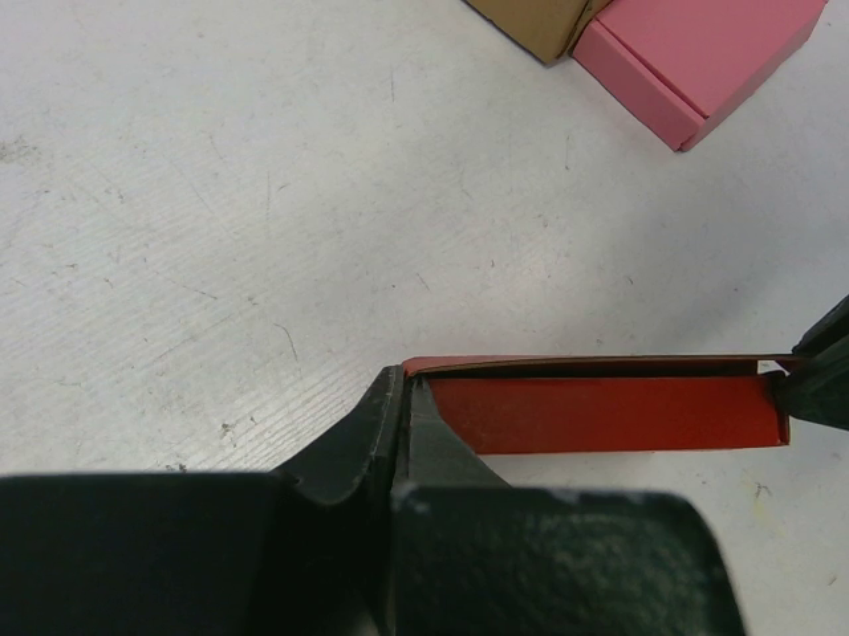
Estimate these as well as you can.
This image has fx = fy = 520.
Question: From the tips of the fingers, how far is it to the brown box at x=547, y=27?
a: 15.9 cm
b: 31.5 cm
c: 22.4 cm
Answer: c

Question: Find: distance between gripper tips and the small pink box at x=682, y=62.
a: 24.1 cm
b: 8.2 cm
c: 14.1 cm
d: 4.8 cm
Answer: a

